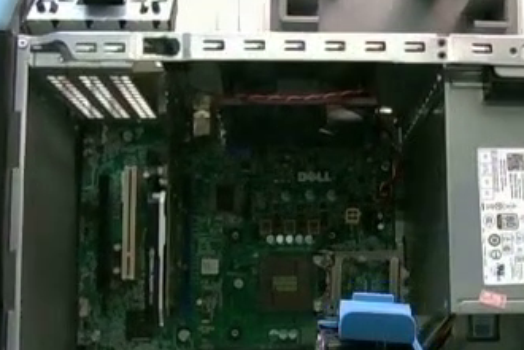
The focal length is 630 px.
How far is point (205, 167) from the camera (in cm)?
49.1
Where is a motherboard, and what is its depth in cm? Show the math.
Location: (231, 221)
Edge pixels: (79, 264), (403, 271)
Size in the image = sqrt((403 - 79)^2 + (271 - 264)^2) = 324 px
Real size ≈ 24.6 cm
Depth = focal length * real size / size in the image = 630 * 24.6 / 324 = 47.8 cm
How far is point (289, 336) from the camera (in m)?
0.48
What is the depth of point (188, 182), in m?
0.49
